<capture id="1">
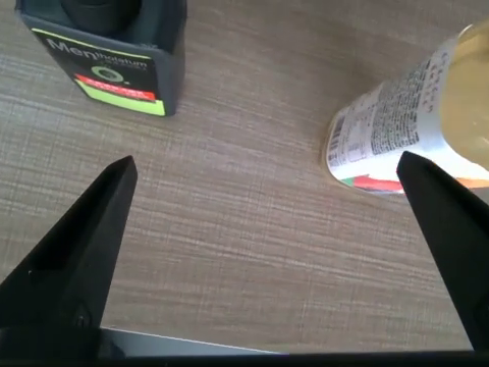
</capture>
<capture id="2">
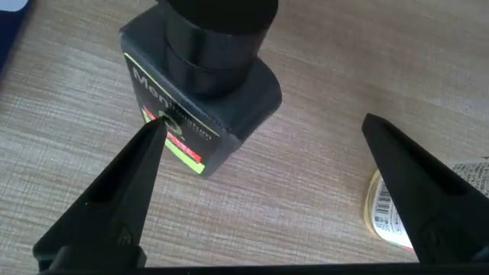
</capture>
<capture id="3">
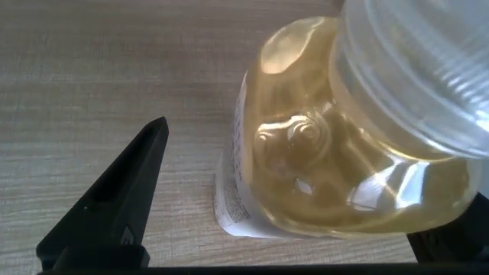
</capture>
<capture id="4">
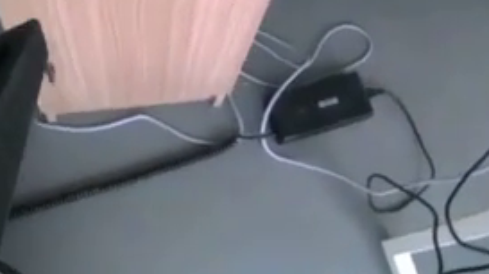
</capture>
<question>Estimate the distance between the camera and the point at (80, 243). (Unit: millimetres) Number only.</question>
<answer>1040</answer>
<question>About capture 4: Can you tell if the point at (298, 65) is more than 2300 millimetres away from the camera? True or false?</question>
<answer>False.</answer>
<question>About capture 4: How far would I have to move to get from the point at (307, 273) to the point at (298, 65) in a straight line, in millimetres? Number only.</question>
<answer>420</answer>
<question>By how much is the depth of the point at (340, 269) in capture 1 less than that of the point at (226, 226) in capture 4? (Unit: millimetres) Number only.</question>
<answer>860</answer>
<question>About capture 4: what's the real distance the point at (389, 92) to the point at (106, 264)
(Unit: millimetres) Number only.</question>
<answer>675</answer>
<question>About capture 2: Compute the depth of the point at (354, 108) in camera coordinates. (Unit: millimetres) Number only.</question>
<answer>210</answer>
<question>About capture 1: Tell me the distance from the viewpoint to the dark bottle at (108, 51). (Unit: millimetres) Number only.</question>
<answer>138</answer>
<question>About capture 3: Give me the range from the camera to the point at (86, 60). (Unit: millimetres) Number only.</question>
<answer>199</answer>
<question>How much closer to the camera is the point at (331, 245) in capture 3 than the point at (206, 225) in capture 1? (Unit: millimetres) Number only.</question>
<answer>43</answer>
